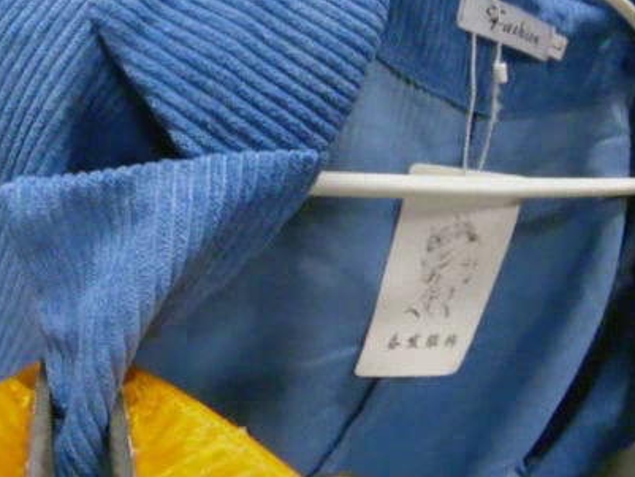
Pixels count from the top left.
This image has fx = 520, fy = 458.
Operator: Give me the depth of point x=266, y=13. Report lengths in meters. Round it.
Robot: Its depth is about 0.10m.
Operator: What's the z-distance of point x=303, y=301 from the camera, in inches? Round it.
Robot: About 6in.
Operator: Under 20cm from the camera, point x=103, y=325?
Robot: yep
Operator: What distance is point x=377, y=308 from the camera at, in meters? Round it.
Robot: 0.17m from the camera.
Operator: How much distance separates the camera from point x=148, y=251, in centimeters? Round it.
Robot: 10cm, roughly.
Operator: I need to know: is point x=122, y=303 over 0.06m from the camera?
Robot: yep
